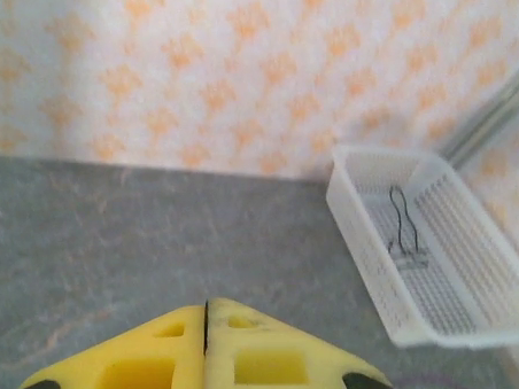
Input: What's the white basket's width?
Output: around 35.1cm
Input: Tell me the distance between the camera and the white basket.
Output: around 74.8cm
